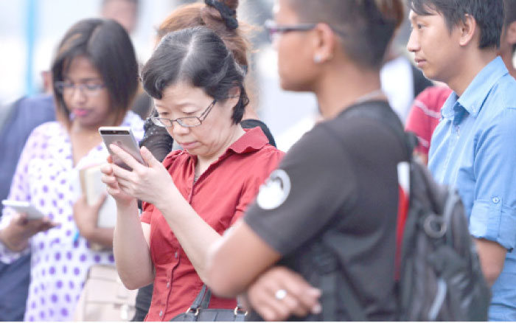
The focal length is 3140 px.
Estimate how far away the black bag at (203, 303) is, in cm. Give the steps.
Opposite edges: (170, 319), (245, 319)
Actual size ≈ 16.0 cm
Apparent size = 245 - 170 = 75 px
Depth = focal length × actual size / apparent size = 3140 × 16.0 / 75 = 669.9 cm
